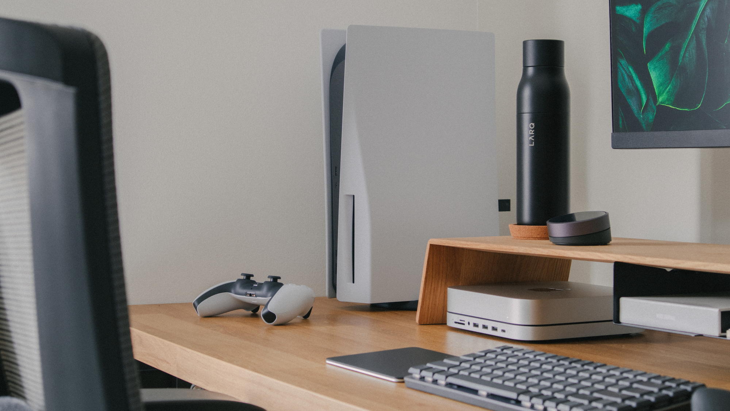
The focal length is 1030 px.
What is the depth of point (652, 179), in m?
1.461
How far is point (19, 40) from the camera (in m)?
0.774
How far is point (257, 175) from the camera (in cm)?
158.4
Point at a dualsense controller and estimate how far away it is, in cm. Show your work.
Location: (257, 297)
Edges: (195, 298), (314, 301)
Apparent size = sqrt((314 - 195)^2 + (301 - 298)^2) = 119 px
True size ≈ 15.4 cm
Depth = focal length * true size / apparent size = 1030 * 15.4 / 119 = 133.3 cm
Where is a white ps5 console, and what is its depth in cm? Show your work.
Location: (403, 153)
Edges: (381, 302), (423, 30)
Apparent size = sqrt((423 - 381)^2 + (302 - 30)^2) = 275 px
True size ≈ 38.4 cm
Depth = focal length * true size / apparent size = 1030 * 38.4 / 275 = 143.8 cm
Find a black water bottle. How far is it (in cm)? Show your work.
Location: (543, 134)
Edges: (540, 224), (544, 40)
Apparent size = sqrt((544 - 540)^2 + (224 - 40)^2) = 184 px
True size ≈ 23.9 cm
Depth = focal length * true size / apparent size = 1030 * 23.9 / 184 = 133.8 cm
